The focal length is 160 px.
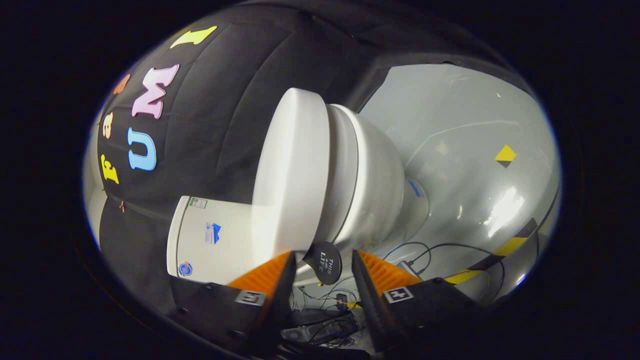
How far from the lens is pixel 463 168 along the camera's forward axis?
1.085 feet

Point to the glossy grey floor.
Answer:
[475,150]

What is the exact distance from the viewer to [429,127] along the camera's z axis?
0.438 metres

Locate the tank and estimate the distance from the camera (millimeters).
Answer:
(210, 240), 373 millimeters

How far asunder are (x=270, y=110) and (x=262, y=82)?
0.167 metres

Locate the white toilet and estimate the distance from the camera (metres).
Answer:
(340, 185), 0.151 metres

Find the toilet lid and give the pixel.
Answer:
(287, 170)

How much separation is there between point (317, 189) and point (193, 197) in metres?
0.558

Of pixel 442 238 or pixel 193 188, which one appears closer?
pixel 442 238

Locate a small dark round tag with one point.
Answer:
(325, 262)

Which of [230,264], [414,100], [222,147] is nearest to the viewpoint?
[230,264]

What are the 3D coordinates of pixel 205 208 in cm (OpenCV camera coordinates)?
(-40.2, 8.6, 44.2)

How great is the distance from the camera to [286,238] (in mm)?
144

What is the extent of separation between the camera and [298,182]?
134 millimetres

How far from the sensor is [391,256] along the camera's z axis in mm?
483

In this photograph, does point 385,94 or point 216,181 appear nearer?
point 385,94

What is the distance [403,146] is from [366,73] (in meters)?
0.530

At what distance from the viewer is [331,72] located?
1.963 feet

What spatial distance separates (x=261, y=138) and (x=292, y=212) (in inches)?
29.07

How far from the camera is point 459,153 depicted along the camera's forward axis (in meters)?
0.345

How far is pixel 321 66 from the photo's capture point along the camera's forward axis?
562 millimetres

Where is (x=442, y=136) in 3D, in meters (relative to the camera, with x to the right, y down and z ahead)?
(0.372, -0.183, 0.396)
